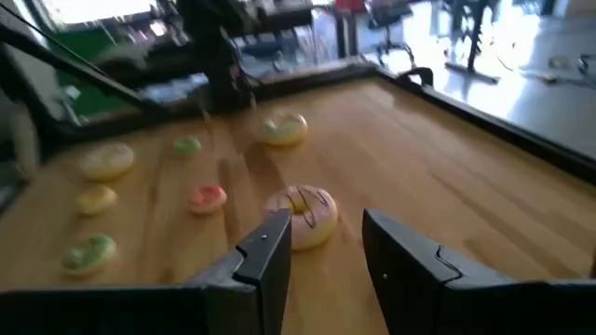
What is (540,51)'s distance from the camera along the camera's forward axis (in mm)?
2970

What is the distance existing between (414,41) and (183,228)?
3915 mm

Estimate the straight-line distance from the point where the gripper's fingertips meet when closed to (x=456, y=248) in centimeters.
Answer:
22.0

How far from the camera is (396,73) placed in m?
0.66

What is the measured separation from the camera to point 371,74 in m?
0.71

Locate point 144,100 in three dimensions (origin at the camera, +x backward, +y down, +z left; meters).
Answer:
(-0.614, -0.139, 0.327)

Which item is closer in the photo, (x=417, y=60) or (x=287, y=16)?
(x=287, y=16)

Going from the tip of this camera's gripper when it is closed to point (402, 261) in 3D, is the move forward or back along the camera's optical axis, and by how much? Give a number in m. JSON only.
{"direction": "back", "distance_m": 0.036}

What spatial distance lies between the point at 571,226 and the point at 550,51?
11.871ft

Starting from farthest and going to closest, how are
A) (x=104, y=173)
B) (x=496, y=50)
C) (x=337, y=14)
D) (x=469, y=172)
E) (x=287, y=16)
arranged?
(x=496, y=50)
(x=337, y=14)
(x=287, y=16)
(x=104, y=173)
(x=469, y=172)

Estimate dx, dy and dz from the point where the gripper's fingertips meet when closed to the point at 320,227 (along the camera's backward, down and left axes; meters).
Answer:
(-0.185, 0.039, -0.005)

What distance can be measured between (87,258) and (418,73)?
63.2 centimetres

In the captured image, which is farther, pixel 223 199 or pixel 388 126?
pixel 388 126

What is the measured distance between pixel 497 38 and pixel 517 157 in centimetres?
385.1

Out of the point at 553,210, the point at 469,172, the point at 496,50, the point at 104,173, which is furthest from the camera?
the point at 496,50

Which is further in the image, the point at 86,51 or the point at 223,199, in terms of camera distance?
the point at 86,51

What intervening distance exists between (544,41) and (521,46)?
0.836ft

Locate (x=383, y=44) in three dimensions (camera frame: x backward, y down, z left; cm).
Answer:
(-348.5, -144.4, -91.0)

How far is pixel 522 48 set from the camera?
3.11 metres

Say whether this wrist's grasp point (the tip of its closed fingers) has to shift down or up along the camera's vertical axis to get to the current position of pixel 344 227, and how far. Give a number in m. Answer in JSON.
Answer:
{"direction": "down", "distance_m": 0.044}

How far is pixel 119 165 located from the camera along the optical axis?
47.6 centimetres

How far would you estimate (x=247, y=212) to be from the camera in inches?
14.32

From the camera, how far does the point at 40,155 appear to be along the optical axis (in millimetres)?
557

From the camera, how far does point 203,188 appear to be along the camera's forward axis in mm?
394

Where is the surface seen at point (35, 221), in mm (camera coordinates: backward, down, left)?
(-408, 71, 367)

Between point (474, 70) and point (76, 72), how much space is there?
3200mm

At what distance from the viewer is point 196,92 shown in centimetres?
68.8
